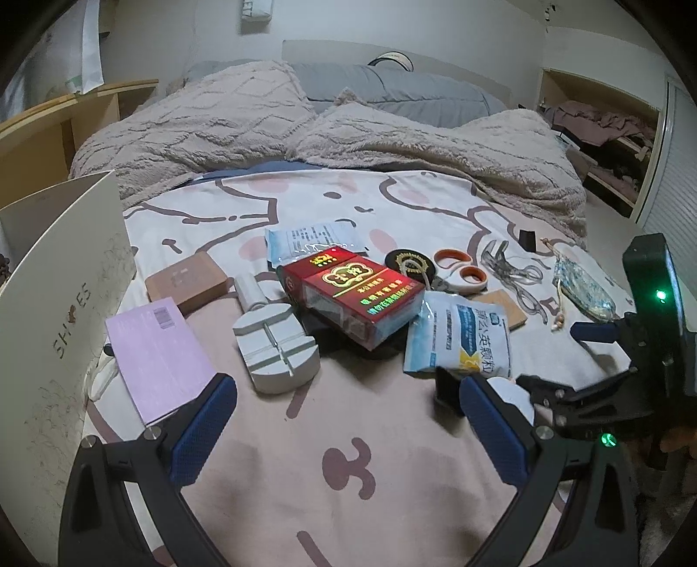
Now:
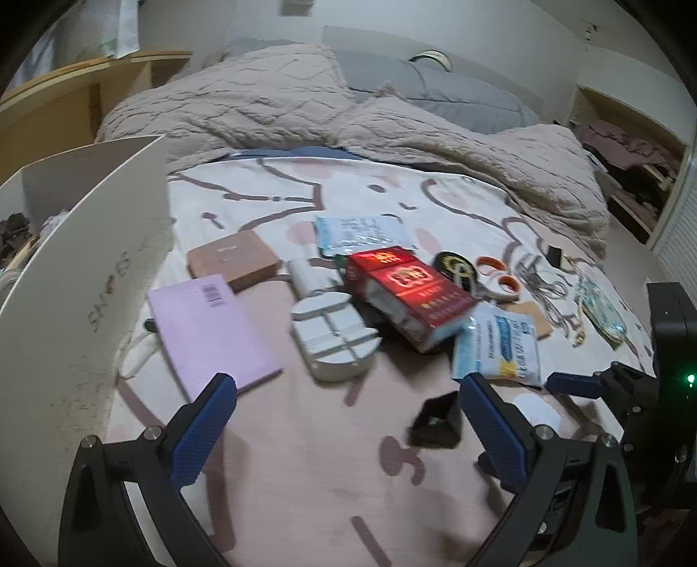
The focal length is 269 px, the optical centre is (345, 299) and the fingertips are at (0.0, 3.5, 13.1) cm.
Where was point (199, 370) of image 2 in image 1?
[150, 390]
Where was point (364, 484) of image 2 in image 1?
[309, 499]
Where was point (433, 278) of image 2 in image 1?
[374, 272]
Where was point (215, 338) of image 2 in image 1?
[163, 358]
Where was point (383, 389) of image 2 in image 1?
[329, 397]
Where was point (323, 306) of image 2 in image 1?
[263, 318]
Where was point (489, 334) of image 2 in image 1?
[447, 324]
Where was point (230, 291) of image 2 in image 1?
[179, 312]
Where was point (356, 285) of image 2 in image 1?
[298, 294]
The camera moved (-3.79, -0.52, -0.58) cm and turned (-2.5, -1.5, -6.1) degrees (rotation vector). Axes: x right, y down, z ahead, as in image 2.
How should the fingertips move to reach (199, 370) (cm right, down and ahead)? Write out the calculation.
Match in image 1: (150, 390)
Lens distortion: too large to triangulate
Depth ~ 13.8 cm
Right of the camera ~ -8.6 cm
Down from the camera ~ 4.2 cm
From the fingertips = (right, down, depth) - fingertips = (-8.6, 4.2, 13.8) - (0.0, 3.5, 13.1) = (-8.6, 0.7, 0.7) cm
Is that point where the fingertips would close? no
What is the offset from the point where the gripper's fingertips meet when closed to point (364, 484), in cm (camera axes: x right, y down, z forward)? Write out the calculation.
Match in image 1: (309, 499)
Lens distortion: too large to triangulate
Depth ~ 12.3 cm
Right of the camera ~ 1.0 cm
Down from the camera ~ 10.3 cm
From the fingertips = (right, down, depth) - fingertips = (1.0, 10.3, 12.3) - (0.0, 3.5, 13.1) = (1.0, 6.8, -0.8) cm
Is that point where the fingertips would close? no
